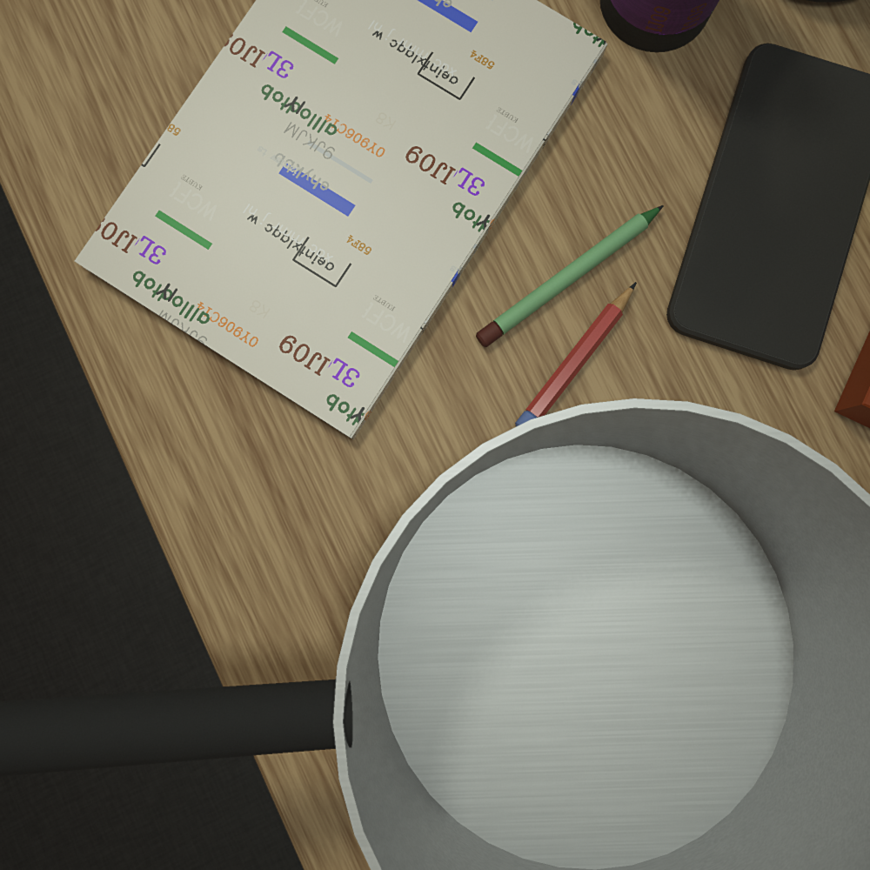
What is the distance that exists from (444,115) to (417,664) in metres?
0.256

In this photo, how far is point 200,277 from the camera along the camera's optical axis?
374 mm

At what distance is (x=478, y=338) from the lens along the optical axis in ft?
1.233

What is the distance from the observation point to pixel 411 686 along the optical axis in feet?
1.190

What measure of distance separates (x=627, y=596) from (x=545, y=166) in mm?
208

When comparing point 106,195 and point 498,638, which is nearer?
point 498,638

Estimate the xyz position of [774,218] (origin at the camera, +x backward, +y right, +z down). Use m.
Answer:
(-0.379, 0.160, -0.102)

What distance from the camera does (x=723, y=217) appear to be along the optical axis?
37.9 centimetres

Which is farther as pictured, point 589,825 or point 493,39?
point 493,39

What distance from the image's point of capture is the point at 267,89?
383mm

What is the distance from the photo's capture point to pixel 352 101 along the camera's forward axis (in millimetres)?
382

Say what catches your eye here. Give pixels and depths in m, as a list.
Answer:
- pencil [576,358]: 0.373 m
- book [339,183]: 0.378 m

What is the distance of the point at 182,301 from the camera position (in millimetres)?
373

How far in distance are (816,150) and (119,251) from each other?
0.332m

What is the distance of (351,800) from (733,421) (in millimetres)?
172

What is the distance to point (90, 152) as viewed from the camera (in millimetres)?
391

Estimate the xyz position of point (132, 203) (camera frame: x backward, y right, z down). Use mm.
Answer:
(-378, -142, -109)
